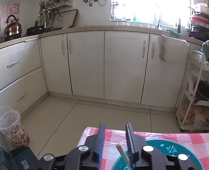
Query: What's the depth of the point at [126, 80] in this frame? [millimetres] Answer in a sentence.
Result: The point at [126, 80] sits 1033 mm from the camera.
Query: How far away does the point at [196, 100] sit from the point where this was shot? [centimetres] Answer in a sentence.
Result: Looking through the camera, the point at [196, 100] is about 63.0 cm away.
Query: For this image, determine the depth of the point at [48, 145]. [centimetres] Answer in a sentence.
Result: From the lens, the point at [48, 145] is about 73.2 cm away.
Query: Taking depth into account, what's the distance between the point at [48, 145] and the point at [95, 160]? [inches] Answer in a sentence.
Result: Going straight from the point at [48, 145] to the point at [95, 160] covers 34.9 in.
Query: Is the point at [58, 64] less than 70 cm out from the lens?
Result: No
